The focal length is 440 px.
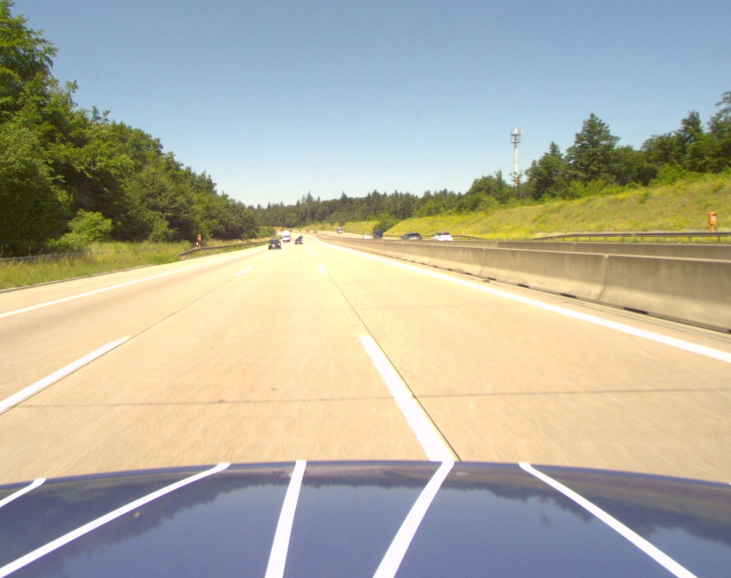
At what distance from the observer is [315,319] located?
29.2 feet

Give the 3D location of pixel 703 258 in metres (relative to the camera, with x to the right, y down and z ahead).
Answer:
(7.55, -0.80, 11.22)

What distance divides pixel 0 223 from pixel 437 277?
2030 cm

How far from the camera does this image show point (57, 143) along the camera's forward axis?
109ft

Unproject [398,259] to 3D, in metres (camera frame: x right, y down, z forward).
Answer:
(1.82, -1.99, 28.45)

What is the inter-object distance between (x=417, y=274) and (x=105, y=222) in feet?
84.9

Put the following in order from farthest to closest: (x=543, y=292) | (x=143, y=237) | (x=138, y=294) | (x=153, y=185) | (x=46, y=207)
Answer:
(x=153, y=185) > (x=143, y=237) > (x=46, y=207) > (x=138, y=294) > (x=543, y=292)

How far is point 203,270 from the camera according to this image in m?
22.4

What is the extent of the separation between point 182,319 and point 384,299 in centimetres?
500

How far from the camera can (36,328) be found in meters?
7.95

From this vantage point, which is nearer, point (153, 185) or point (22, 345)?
point (22, 345)

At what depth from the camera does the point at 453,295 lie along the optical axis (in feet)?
39.7

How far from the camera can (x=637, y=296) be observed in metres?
8.86

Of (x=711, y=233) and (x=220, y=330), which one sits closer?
(x=220, y=330)

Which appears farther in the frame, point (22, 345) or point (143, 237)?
point (143, 237)

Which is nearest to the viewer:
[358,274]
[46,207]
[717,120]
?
[358,274]

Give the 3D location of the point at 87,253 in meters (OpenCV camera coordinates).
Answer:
(-17.22, -2.14, 24.42)

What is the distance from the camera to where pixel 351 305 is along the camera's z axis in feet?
34.7

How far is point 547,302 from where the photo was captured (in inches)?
430

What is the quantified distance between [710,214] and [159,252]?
4042 cm

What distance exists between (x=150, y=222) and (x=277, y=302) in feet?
127

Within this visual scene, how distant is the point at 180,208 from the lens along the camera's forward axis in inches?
1874

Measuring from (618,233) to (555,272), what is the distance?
102 feet
